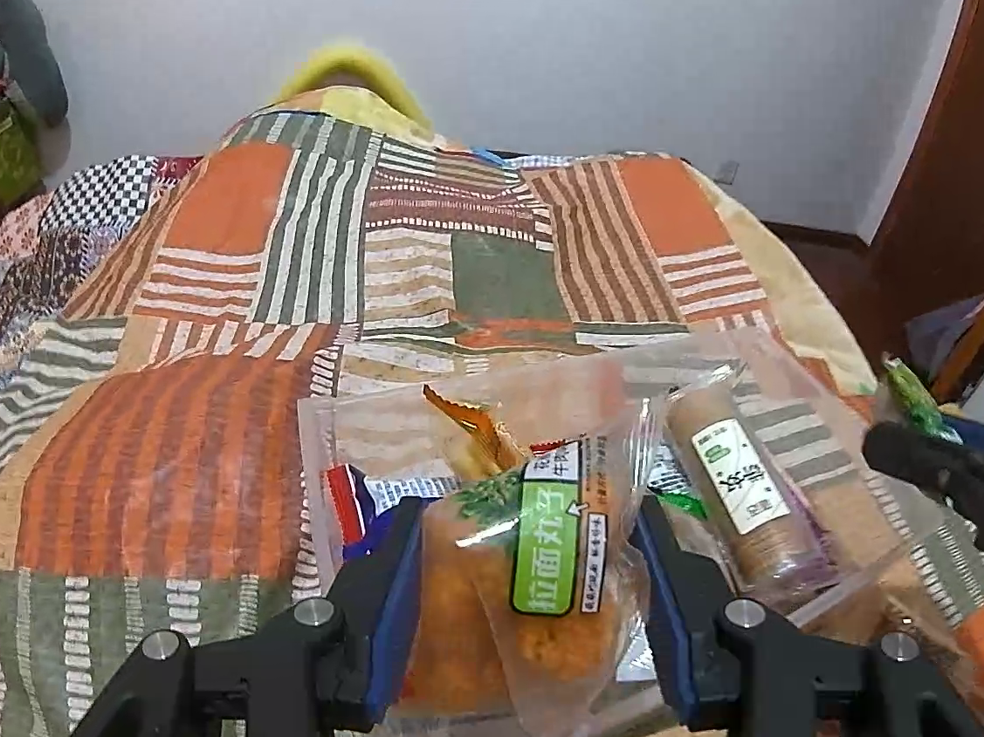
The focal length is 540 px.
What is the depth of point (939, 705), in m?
0.049
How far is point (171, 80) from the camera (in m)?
1.033
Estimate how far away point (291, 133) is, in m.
0.574
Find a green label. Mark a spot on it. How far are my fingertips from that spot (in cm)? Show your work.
Where the fingertips would meet: at (533, 514), depth ≈ 13.1 cm
Green label: at (548, 525), depth ≈ 10.5 cm
Forward = object depth − fingertip depth = 10.5 − 13.1 = -2.6 cm
Right of the fingertips ≈ 0.3 cm
Down from the fingertips ≈ -0.4 cm
Distance = √(forward² + right² + down²) = √((-2.6)² + 0.3² + (-0.4)²) = 2.6 cm
